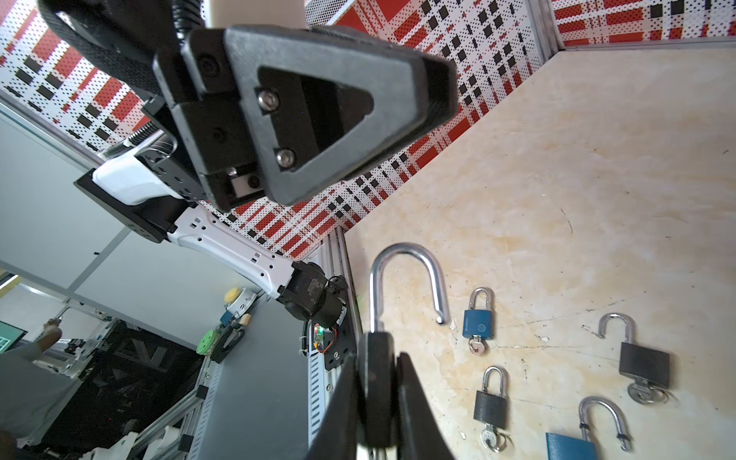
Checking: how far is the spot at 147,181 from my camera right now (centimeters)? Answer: 29.7 centimeters.
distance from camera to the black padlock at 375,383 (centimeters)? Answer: 7.7 centimeters.
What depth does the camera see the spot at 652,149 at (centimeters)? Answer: 35.3 centimeters.
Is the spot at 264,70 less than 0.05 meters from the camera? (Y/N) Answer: N.
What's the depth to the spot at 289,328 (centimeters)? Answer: 65.1 centimeters.
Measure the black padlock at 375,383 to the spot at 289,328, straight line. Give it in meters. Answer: 0.635 meters.
